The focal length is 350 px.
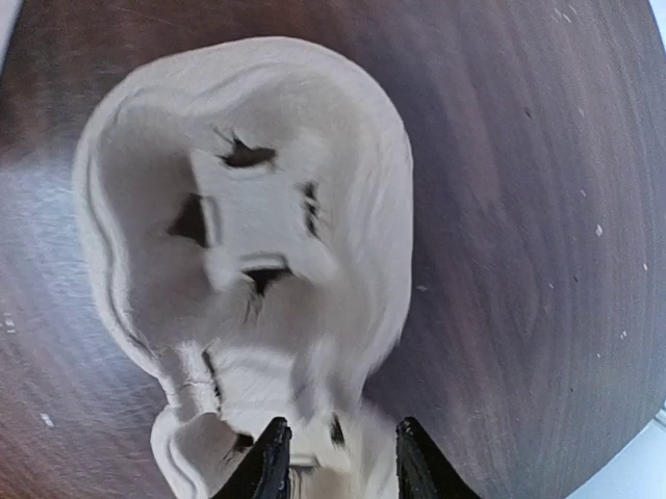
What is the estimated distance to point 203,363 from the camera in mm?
139

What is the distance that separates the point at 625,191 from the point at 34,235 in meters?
0.349

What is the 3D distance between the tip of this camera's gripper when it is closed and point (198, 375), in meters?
0.079

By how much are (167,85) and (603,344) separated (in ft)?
1.055

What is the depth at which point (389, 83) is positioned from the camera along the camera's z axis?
141 millimetres

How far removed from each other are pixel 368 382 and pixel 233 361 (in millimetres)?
71

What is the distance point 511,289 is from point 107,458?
9.96 inches

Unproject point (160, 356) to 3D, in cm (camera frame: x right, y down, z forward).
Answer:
(-7.8, 4.8, 13.6)

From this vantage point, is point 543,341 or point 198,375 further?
point 543,341

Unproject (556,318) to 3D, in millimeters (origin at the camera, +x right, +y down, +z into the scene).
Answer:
(140, 46, 194)

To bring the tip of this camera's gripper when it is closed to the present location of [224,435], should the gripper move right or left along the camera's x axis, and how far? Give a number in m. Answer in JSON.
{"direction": "left", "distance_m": 0.057}

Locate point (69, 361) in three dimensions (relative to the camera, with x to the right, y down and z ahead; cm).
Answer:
(-13.4, 5.7, 13.4)

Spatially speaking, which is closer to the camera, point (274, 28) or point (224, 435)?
point (274, 28)

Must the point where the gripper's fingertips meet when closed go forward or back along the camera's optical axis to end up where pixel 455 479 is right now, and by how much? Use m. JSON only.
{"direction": "back", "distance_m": 0.032}

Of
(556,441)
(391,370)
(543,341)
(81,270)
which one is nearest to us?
(81,270)

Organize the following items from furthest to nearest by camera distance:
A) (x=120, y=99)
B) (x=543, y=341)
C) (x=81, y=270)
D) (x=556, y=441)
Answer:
(x=556, y=441) > (x=543, y=341) > (x=81, y=270) > (x=120, y=99)

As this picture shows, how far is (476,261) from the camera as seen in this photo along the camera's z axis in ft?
0.555

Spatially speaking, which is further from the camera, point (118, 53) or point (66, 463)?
point (66, 463)

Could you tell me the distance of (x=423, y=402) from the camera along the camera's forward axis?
18.3 cm

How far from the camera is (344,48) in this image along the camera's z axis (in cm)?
13.3

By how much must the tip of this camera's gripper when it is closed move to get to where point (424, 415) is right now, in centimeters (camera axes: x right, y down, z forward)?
(4.8, 4.3, 9.3)

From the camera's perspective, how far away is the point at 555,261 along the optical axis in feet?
0.599

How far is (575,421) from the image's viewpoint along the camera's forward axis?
233mm

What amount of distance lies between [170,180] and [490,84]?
15.3 cm

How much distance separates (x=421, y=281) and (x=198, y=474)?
0.485 feet

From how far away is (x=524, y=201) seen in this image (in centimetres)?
16.9

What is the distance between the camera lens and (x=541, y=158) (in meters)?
0.166
